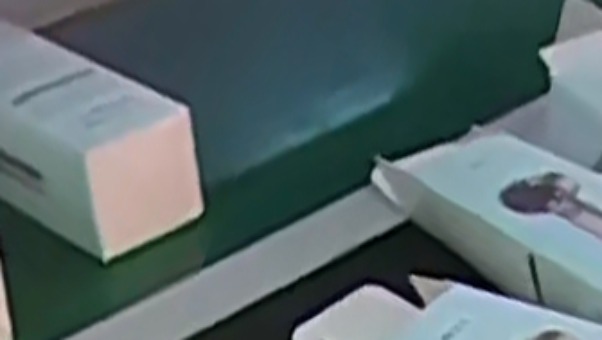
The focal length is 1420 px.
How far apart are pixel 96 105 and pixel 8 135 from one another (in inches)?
1.92

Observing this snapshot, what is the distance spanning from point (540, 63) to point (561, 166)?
112mm

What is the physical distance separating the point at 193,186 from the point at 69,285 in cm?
7.6

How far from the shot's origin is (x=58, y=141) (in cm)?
65.6

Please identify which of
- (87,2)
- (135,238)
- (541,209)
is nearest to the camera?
(541,209)

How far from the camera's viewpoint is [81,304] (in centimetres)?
67.6

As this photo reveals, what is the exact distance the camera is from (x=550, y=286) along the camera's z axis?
1.840ft

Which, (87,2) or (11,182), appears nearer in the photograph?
(11,182)

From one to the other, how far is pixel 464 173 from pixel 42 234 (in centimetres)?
21.7

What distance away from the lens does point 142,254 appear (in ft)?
2.248

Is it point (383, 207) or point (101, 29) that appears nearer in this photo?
point (383, 207)

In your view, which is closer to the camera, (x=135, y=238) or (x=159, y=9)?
(x=135, y=238)

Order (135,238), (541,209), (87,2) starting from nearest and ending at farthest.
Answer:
(541,209) → (135,238) → (87,2)

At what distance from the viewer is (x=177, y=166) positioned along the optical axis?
0.687 metres

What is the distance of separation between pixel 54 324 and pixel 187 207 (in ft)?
0.279

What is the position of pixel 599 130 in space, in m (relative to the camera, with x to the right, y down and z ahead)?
(0.145, -0.019, 0.685)

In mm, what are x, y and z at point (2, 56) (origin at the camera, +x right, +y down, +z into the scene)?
(-149, -56, 726)

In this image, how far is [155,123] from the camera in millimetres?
672

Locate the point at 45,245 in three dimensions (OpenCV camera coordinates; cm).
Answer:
(-12.3, 3.7, 69.2)

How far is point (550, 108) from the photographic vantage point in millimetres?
706

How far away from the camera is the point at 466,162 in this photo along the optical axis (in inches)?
23.96

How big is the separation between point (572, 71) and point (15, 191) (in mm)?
278

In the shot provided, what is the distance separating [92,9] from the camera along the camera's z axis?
41.98 inches
